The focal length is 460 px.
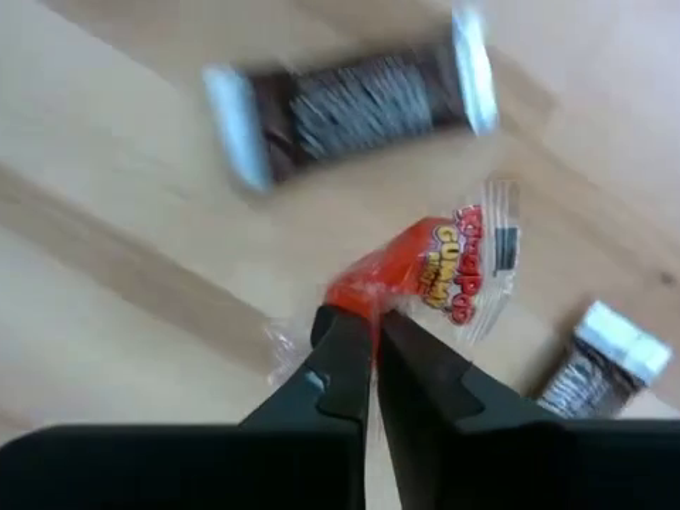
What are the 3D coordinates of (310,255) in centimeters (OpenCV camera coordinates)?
(-0.9, 0.0, 14.1)

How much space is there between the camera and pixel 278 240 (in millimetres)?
139

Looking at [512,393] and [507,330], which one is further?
[507,330]

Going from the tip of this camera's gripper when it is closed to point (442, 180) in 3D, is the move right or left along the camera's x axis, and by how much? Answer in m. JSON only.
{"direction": "right", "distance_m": 0.020}

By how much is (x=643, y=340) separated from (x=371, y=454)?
0.316 feet

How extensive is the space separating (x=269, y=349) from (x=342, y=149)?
67 millimetres

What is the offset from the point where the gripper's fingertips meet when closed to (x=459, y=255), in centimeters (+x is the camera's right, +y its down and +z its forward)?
(2.5, -1.8, 2.6)

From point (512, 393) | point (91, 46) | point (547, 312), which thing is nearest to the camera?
point (512, 393)

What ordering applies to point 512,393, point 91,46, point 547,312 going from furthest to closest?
1. point 547,312
2. point 91,46
3. point 512,393

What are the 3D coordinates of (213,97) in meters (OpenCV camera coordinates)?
(-0.036, -0.045, 0.129)

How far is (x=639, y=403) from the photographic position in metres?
0.156

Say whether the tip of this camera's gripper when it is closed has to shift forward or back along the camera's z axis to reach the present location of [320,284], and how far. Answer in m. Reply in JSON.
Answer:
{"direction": "forward", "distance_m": 0.033}

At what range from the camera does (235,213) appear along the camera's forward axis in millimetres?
137

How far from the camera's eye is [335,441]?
35 mm

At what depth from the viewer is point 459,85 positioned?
0.413 feet

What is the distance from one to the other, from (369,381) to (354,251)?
72mm

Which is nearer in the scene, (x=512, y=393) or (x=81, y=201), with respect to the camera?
(x=512, y=393)

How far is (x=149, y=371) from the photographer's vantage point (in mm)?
149

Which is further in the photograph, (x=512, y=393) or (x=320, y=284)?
(x=320, y=284)

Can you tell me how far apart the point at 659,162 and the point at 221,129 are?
0.425 ft

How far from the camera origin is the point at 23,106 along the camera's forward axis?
128 millimetres

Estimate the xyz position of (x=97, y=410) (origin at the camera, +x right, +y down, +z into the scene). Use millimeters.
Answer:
(-80, 51, 151)

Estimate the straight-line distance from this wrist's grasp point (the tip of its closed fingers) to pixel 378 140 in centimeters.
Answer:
5.4

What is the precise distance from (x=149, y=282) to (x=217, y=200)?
3.4 centimetres

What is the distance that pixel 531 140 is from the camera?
13.5cm

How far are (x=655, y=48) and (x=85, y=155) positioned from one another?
16.5cm

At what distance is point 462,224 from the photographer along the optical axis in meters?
0.137
